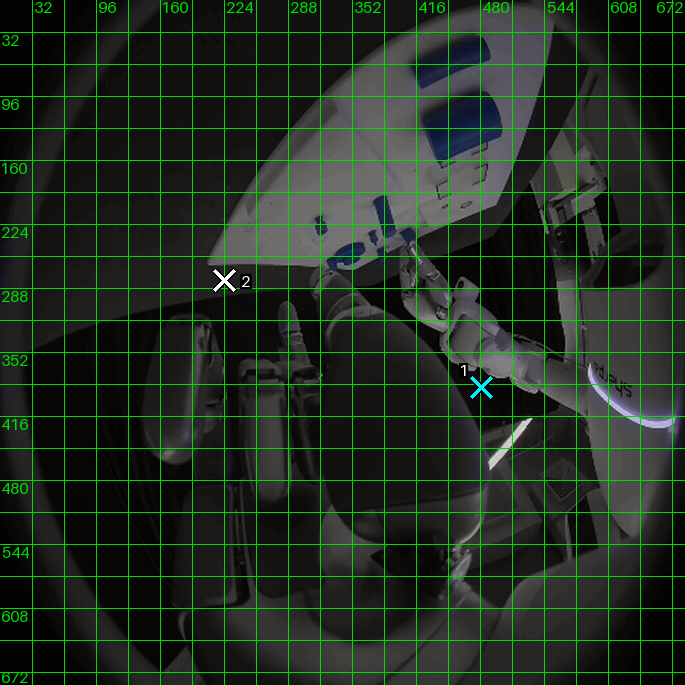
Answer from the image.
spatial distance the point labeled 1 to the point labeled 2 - 151.7 cm
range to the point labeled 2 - 29.8 cm
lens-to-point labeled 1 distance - 112.3 cm
